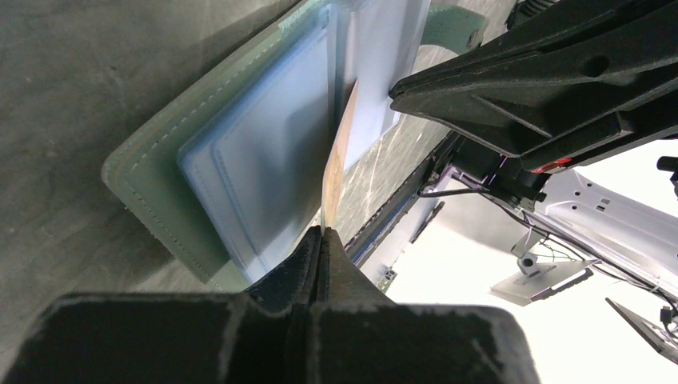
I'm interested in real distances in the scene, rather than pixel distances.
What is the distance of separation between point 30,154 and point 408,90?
0.139 m

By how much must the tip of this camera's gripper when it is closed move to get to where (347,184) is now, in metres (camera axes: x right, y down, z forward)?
(0.012, -0.024, 0.087)

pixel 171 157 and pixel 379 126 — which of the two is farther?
pixel 379 126

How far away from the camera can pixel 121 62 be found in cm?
7.0

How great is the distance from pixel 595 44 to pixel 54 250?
0.187 metres

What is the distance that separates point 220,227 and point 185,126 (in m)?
0.034

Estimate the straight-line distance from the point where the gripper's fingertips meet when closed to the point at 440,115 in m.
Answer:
0.086

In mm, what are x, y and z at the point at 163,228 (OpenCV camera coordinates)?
(-45, 9, 88)

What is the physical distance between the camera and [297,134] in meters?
0.118

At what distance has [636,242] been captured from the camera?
0.413 metres

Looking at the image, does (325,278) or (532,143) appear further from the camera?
(532,143)

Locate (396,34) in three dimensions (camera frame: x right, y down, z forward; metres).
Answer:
(0.024, -0.066, 0.143)

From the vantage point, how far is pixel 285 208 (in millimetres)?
134

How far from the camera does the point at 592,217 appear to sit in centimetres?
43.4

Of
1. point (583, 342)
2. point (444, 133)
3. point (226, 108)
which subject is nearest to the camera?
point (226, 108)

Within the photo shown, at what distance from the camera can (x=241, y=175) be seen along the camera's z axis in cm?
9.8

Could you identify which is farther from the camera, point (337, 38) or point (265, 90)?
point (337, 38)

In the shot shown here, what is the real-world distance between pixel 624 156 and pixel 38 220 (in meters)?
0.851

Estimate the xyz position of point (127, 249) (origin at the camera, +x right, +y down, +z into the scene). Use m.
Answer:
(-0.062, 0.016, 0.101)

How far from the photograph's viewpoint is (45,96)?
63mm

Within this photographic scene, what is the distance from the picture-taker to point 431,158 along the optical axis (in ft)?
1.524

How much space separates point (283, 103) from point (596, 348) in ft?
3.749

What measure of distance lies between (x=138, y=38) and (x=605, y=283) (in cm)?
109.2

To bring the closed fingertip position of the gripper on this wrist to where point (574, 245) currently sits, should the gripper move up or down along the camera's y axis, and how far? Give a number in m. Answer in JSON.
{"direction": "down", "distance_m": 0.100}

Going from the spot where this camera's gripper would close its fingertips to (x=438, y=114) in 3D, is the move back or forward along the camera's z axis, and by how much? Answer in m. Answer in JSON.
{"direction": "forward", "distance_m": 0.025}

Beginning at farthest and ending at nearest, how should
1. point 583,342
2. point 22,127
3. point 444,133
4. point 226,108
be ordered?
point 583,342 → point 444,133 → point 226,108 → point 22,127

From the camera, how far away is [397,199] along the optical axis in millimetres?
429
